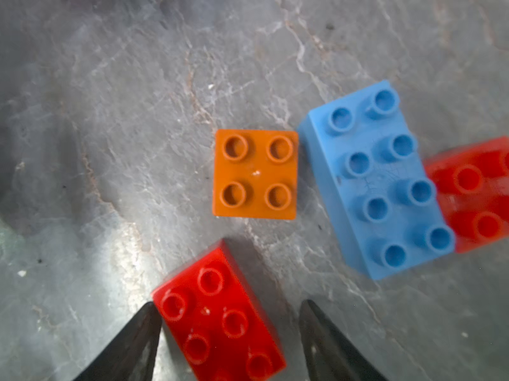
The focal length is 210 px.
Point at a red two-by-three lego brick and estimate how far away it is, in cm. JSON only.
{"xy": [222, 331], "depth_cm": 8.2}
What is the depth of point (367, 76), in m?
0.100
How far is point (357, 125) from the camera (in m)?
0.081
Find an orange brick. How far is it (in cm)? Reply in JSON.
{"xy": [256, 155], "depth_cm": 8.2}
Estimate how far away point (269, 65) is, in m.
0.102
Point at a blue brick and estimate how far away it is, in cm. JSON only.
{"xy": [377, 189], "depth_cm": 7.9}
